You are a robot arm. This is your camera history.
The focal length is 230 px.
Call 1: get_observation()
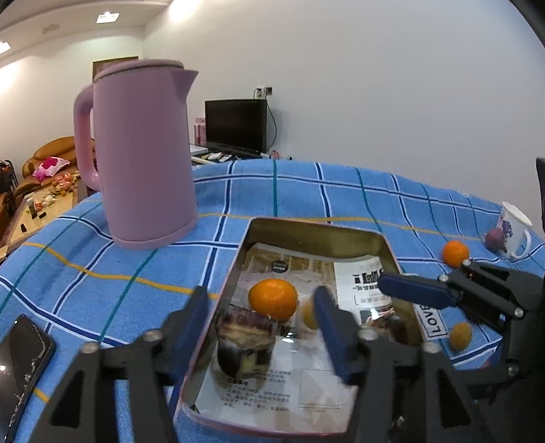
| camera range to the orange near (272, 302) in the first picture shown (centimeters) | 16.3 |
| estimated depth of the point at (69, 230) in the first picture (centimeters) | 22.3 |
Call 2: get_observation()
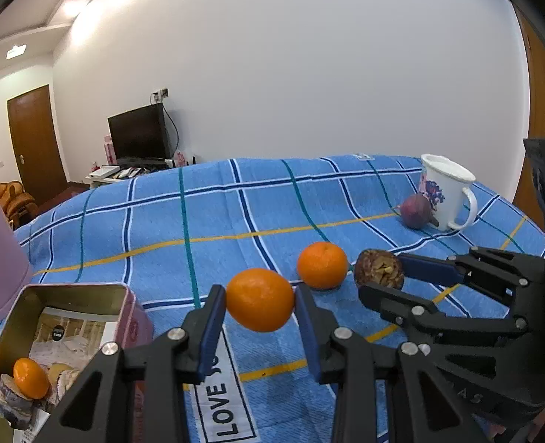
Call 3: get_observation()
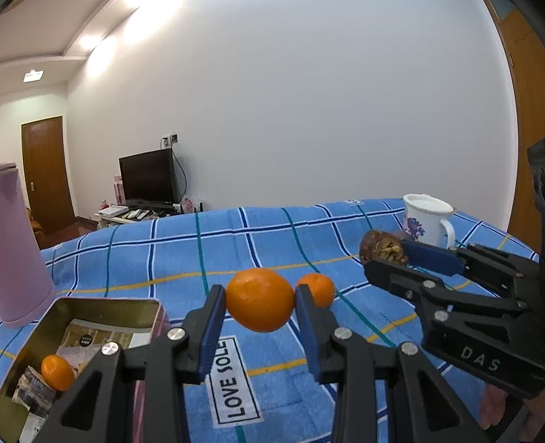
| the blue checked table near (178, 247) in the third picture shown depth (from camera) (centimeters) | 32.1 |
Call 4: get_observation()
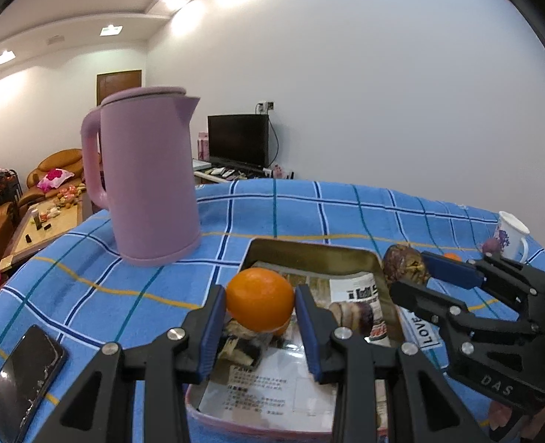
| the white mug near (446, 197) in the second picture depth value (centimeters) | 25.3 |
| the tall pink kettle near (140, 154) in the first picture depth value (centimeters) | 20.7 |
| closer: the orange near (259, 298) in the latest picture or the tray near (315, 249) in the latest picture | orange |
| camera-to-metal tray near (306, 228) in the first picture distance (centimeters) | 24.2 |
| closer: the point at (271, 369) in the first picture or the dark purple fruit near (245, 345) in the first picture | dark purple fruit near (245, 345) in the first picture |
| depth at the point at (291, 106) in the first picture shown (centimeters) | 155.9 |
